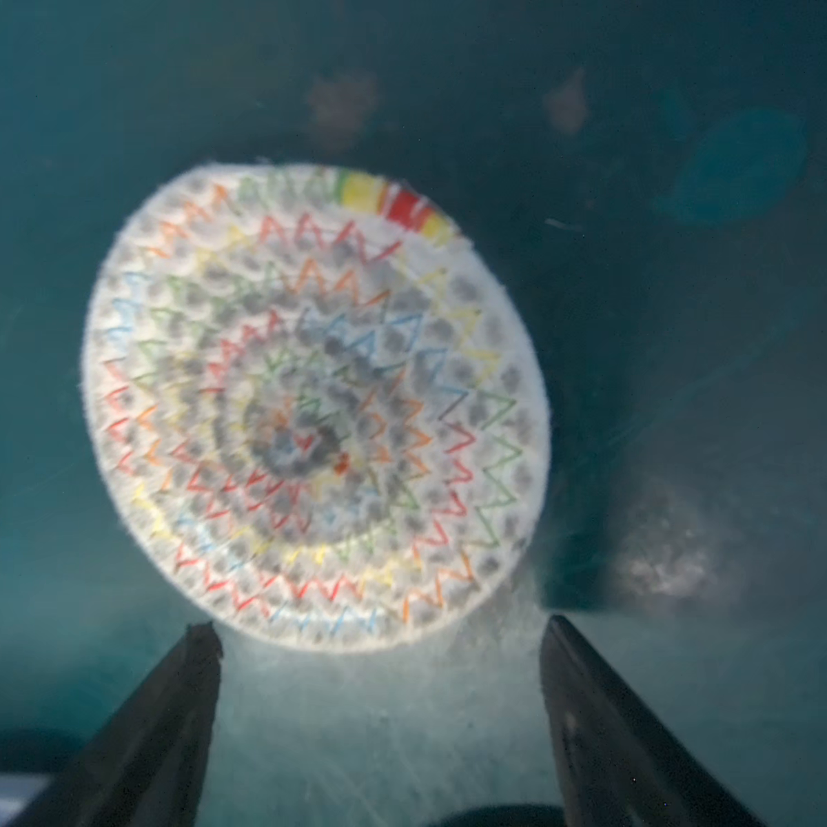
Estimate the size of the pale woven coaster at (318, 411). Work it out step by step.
True span ≈ 10.3 cm
Edge pixels: (315, 167), (315, 648)
Span in pixels = 648 − 167 = 481 px
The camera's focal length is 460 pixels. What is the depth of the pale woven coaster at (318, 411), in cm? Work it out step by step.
Distance = focal length × true span / span in pixels = 460 × 10.3 / 481 = 9.9 cm
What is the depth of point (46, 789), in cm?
5.8
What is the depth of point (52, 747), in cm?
16.5
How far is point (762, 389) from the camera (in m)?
0.082
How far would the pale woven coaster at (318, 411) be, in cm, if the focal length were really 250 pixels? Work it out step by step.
Distance = focal length × true span / span in pixels = 250 × 10.3 / 481 = 5.4 cm
